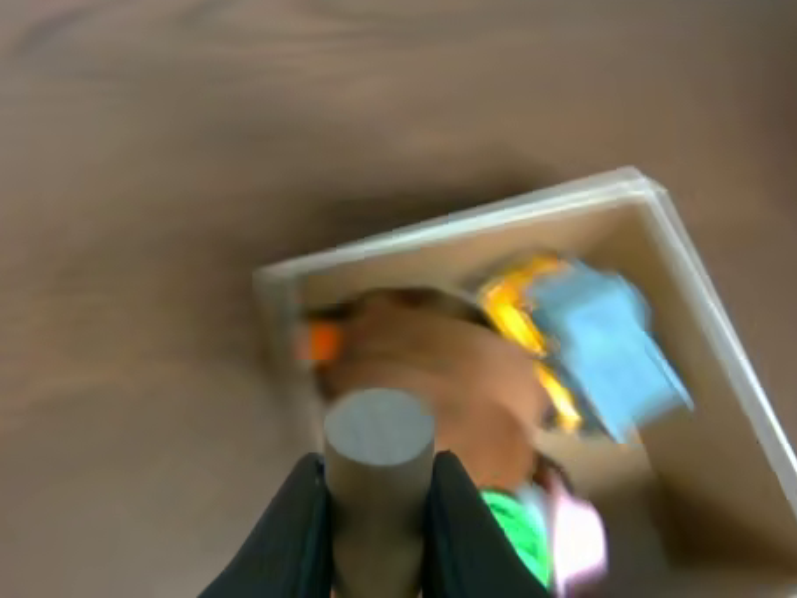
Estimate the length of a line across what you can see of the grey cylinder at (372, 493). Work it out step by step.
Actual size ~ 1.3 cm
Edge pixels: (330, 493), (426, 493)
Size in the image = 426 - 330 = 96 px
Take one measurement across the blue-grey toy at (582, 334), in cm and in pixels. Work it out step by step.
Actual size ~ 9.5 cm
Edge pixels: (532, 257), (641, 424)
Size in the image = sqrt((641 - 532)**2 + (424 - 257)**2) = 199 px
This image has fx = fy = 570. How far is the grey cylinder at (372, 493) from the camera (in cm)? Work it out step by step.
Depth = focal length * actual size / size in the image = 570 * 1.3 / 96 = 7.7 cm
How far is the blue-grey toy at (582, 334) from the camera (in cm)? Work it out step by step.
Depth = focal length * actual size / size in the image = 570 * 9.5 / 199 = 27.2 cm
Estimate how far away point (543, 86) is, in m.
0.413
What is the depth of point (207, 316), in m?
0.330
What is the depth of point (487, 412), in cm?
24.1
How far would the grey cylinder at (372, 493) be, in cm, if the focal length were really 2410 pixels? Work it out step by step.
Depth = focal length * actual size / size in the image = 2410 * 1.3 / 96 = 32.6 cm
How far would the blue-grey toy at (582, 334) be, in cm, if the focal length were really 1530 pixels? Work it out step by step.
Depth = focal length * actual size / size in the image = 1530 * 9.5 / 199 = 73.0 cm
